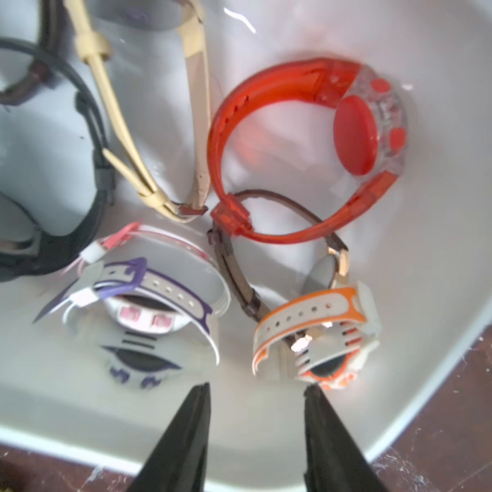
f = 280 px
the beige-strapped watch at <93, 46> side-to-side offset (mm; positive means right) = -49
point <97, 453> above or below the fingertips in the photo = below
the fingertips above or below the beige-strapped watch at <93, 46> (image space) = below
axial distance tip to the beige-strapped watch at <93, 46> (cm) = 3
